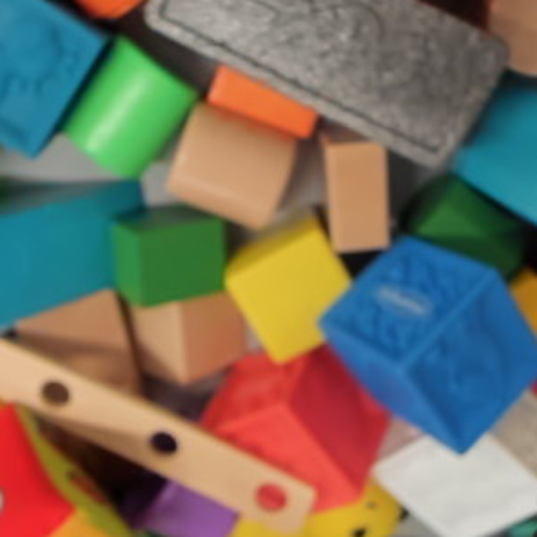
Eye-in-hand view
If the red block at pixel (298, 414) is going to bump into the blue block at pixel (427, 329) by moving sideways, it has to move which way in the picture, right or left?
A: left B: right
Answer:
B
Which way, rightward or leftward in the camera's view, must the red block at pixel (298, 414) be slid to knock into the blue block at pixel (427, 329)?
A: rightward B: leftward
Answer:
A
